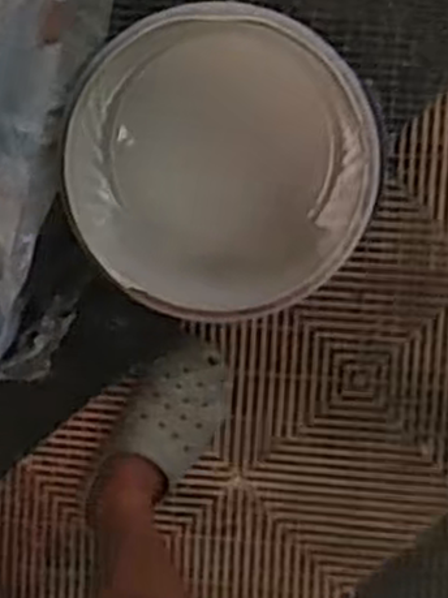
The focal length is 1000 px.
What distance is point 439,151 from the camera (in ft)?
4.048

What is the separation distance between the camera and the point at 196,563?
1.345m

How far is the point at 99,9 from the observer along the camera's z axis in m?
0.896

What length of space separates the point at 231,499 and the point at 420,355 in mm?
306

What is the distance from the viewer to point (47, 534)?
1337 millimetres

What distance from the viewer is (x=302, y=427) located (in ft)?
4.303

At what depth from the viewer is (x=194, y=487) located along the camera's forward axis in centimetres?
131.7

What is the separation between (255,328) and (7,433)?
1.203 feet

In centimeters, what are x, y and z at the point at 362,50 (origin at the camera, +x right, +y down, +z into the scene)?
(16.6, -29.9, 119.1)

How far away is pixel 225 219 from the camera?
4.149ft

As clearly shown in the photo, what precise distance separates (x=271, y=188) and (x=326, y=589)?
544 millimetres

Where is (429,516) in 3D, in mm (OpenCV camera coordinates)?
(255, 270, 1320)

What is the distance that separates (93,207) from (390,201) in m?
0.385

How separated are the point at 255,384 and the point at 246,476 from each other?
12.6 cm

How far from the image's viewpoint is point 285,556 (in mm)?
1360

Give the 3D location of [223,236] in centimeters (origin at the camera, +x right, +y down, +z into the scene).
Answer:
(-0.2, -8.0, 126.5)

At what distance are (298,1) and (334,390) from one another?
484 millimetres

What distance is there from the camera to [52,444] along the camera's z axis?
1.331m
